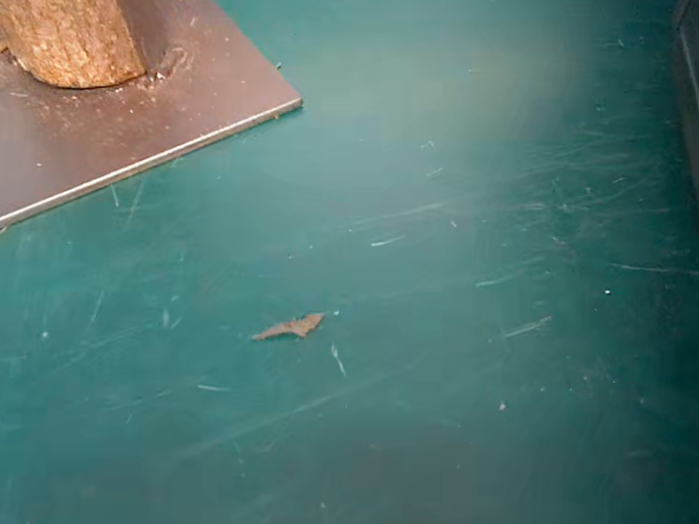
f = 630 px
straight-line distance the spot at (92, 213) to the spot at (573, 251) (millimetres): 166
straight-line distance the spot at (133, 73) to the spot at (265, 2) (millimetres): 77
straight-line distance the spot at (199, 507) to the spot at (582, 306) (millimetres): 127
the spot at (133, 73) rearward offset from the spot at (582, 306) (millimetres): 39
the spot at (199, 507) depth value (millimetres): 172
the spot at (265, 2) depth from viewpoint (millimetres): 288
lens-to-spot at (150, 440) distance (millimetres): 180
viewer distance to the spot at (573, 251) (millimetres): 218
